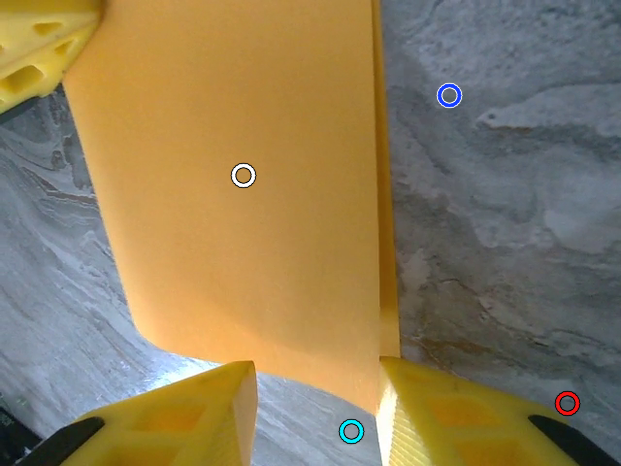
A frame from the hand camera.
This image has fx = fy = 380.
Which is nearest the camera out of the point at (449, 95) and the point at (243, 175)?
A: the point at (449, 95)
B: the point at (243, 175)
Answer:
A: the point at (449, 95)
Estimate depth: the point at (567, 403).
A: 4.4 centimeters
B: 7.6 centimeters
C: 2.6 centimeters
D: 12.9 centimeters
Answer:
B: 7.6 centimeters
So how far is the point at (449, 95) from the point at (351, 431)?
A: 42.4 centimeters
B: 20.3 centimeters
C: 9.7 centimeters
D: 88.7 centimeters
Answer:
C: 9.7 centimeters
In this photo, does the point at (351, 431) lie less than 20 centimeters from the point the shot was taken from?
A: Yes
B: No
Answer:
A: Yes
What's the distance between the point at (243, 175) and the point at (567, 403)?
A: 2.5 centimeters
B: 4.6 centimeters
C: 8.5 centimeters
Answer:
C: 8.5 centimeters
